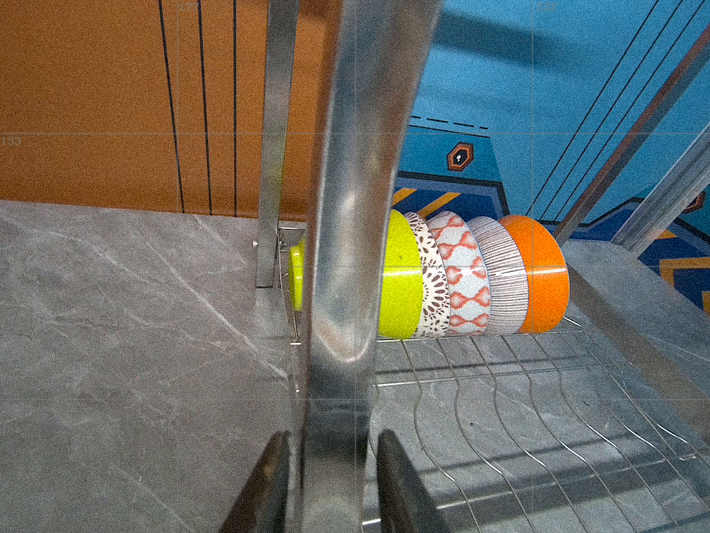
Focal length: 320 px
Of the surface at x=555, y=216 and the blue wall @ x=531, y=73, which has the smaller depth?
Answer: The blue wall @ x=531, y=73, by the look of it.
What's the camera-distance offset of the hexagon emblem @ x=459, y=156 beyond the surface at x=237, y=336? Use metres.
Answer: 0.204 m more distance.
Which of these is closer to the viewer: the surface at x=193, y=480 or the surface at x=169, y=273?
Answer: The surface at x=193, y=480 is closer to the camera.
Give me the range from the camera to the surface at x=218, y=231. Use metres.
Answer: Approximately 0.415 m.
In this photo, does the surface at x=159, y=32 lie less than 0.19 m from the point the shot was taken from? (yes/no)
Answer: no
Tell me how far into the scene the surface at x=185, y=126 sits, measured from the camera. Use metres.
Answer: Approximately 0.387 m.
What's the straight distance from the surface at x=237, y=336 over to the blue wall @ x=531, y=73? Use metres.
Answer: Approximately 0.501 m.
